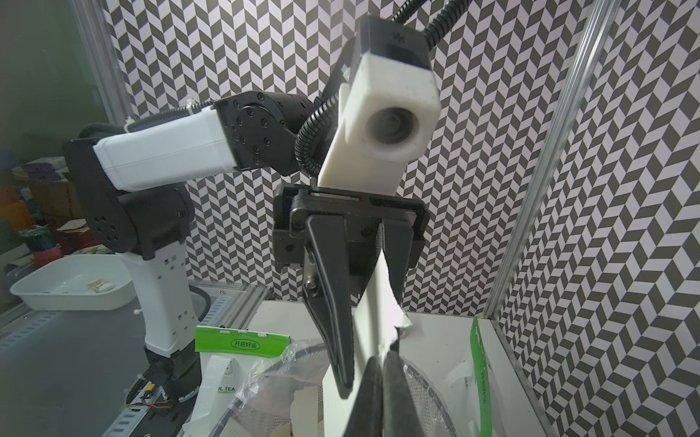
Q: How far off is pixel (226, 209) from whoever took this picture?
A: 67.6 cm
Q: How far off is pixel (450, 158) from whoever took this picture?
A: 60.3 cm
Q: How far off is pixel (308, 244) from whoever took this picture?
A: 14.0 cm
